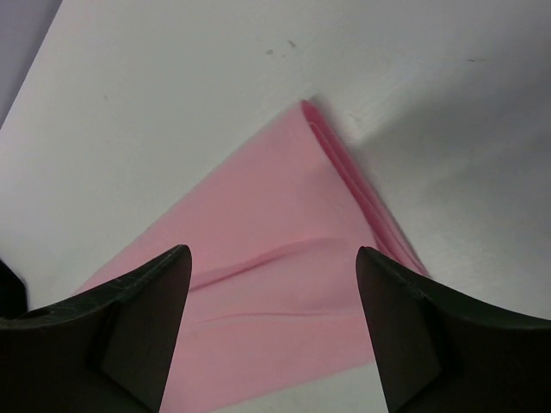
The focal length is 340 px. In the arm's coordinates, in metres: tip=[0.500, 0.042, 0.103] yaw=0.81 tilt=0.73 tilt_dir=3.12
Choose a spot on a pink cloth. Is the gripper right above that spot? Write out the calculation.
Pink cloth: pixel (274, 227)
Going straight down, the gripper lands at: (341, 192)
Error right in the image: about -0.050 m
Error up in the image: about -0.037 m
Image right, in the arm's axes = (cos(yaw), sin(yaw)) = (cos(0.81), sin(0.81)) = (0.689, 0.724)
Image up, in the arm's axes = (-sin(yaw), cos(yaw)) = (-0.724, 0.689)
Move = error right * image right + error up * image up = -0.050 * (0.689, 0.724) + (-0.037) * (-0.724, 0.689) = (-0.008, -0.062) m
New position = tip + move = (0.500, 0.042) + (-0.008, -0.062) = (0.492, -0.020) m
Length of the move = sqrt((-0.008)^2 + (-0.062)^2) = 0.063 m
Lined up (within 0.02 m)? 0.063 >= 0.02, so no
